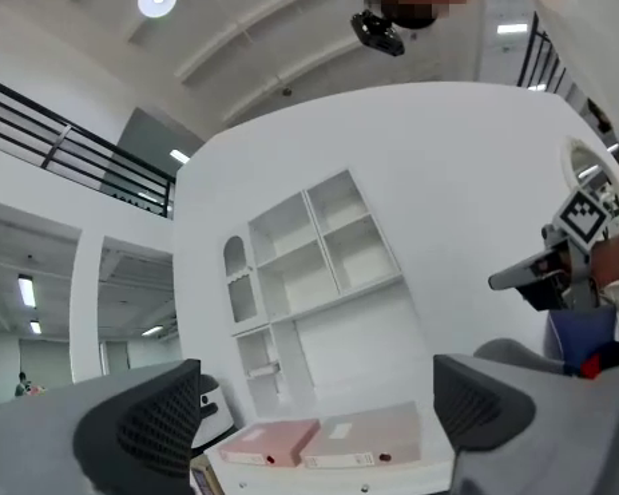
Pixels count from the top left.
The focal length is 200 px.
Using depth, how far is the spot at pixel (173,209) from the spot at pixel (456,274)? Roughly 302cm in a straight line.
what is distance of the spot at pixel (145,204) to the camera I'd estimate 221cm.
The spot at pixel (456,274) is how far from the camera? 89cm.
Farther one, the spot at pixel (316,357) or the spot at pixel (230,139)? That's the spot at pixel (230,139).
distance camera the spot at pixel (245,436) 60cm.
Please estimate how far the spot at pixel (230,139) lies from the spot at pixel (145,204). Around 136cm.
